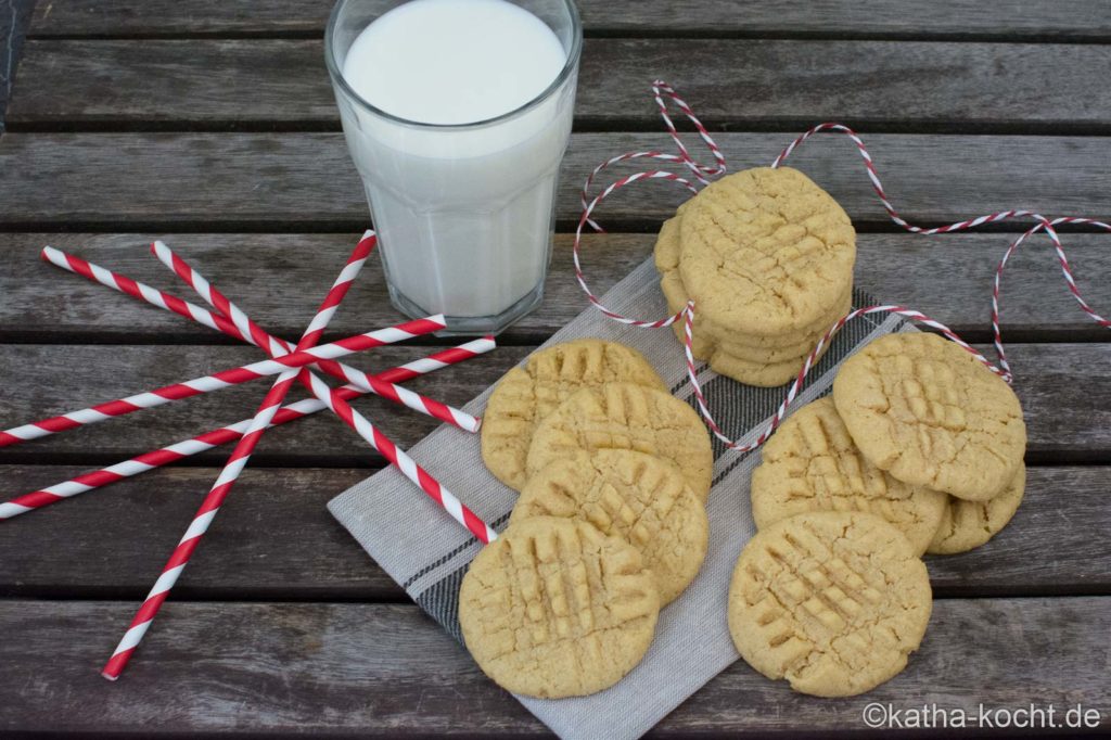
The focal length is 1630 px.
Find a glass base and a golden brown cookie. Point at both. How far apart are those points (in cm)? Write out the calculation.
Glass base: pixel (472, 320), depth: about 63.7 cm
Golden brown cookie: pixel (829, 602), depth: about 55.6 cm
Offset across the image: about 15.9 cm
Depth offset = 63.7 - 55.6 = 8.1 cm
Total distance = sqrt(offset across the image^2 + depth offset^2) = sqrt(15.9^2 + 8.1^2) = 17.8 cm
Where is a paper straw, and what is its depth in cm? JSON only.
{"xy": [234, 468], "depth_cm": 58.5}
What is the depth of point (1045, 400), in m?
0.625
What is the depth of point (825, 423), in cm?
58.6
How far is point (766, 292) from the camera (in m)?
0.586
